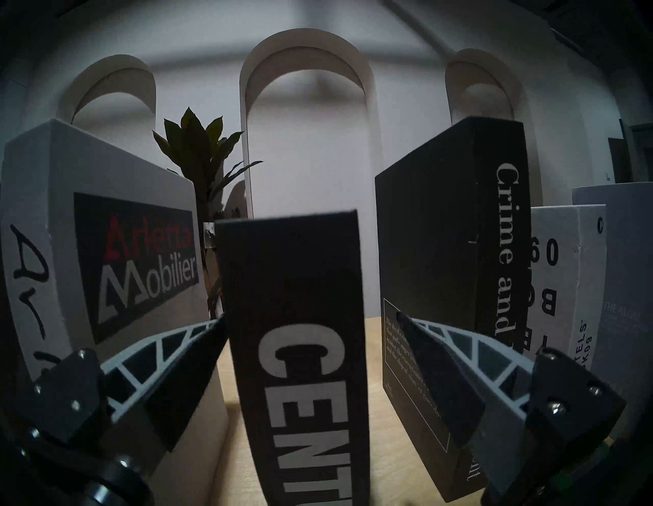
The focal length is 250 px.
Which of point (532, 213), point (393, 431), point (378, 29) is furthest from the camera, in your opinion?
point (378, 29)

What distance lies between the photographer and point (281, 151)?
154.0 cm

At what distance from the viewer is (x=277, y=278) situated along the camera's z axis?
0.079 m

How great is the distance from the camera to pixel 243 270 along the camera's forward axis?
0.078 metres

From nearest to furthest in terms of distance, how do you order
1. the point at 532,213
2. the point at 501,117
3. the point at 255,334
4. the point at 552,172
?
the point at 255,334
the point at 532,213
the point at 552,172
the point at 501,117

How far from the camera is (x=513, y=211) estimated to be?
0.124m

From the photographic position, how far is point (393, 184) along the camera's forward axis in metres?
0.229

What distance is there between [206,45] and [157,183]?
5.511 ft

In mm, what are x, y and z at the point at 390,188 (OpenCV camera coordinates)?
(68, -61, 235)

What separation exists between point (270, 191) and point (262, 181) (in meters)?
0.080

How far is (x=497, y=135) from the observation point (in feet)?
0.392

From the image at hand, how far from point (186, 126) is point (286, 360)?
1186mm

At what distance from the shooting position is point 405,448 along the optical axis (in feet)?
0.684

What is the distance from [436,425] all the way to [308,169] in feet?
5.090

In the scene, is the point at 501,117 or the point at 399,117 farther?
the point at 501,117

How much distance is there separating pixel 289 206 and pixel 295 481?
154.2 cm

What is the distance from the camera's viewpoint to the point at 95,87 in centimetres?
132.6

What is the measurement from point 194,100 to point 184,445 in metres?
1.606

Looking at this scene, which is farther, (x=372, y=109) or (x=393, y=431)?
(x=372, y=109)

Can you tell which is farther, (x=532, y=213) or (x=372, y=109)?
(x=372, y=109)

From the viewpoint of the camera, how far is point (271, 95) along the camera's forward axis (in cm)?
150.5

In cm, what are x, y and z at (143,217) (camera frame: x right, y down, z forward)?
(-11.3, -2.2, 14.8)

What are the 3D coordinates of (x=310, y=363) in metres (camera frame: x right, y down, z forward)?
(-0.003, 0.038, 0.082)
